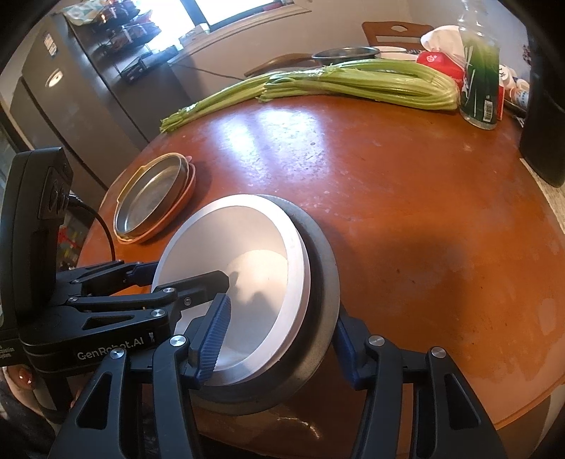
From the lens, the spot at <455, 193> is about 6.2 inches away.
The camera is separated from the spot at <326, 337> by 3.5 inches.
Between the spot at <415, 332> and the spot at <198, 83>, the one more in the foreground is the spot at <415, 332>.
The spot at <431, 236> has a depth from the camera of 5.8 inches.
The actual distance between the spot at <431, 236> and the spot at <198, 83> is close to 60.4 inches.
The estimated depth of the spot at <392, 173> from the camera is 7.7 inches.
From where the picture was taken, the spot at <341, 248> is about 6.8 inches away.
